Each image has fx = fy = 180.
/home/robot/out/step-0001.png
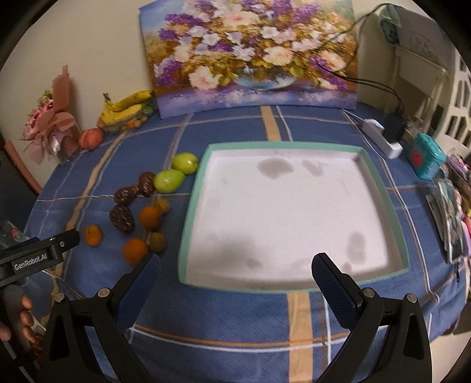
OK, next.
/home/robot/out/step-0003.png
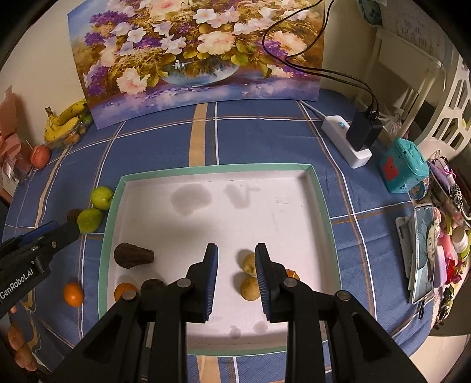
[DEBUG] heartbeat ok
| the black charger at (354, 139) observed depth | 248 mm |
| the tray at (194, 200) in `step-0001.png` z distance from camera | 242 mm |
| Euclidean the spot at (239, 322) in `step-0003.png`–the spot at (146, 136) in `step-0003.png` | 353 mm |
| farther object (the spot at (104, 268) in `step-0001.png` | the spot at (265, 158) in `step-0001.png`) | The spot at (265, 158) in `step-0001.png` |
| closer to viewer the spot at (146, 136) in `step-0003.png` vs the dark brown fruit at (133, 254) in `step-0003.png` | The dark brown fruit at (133, 254) in `step-0003.png` |
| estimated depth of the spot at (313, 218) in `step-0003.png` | 227 mm |
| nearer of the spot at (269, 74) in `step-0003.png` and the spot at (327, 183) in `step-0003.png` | The spot at (327, 183) in `step-0003.png` |
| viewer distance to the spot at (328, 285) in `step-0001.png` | 78 mm |
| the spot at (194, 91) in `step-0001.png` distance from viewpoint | 411 mm |
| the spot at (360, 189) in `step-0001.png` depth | 245 mm |
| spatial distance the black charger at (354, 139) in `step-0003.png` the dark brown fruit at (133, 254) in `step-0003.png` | 375 mm |
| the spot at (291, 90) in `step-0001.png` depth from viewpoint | 395 mm |
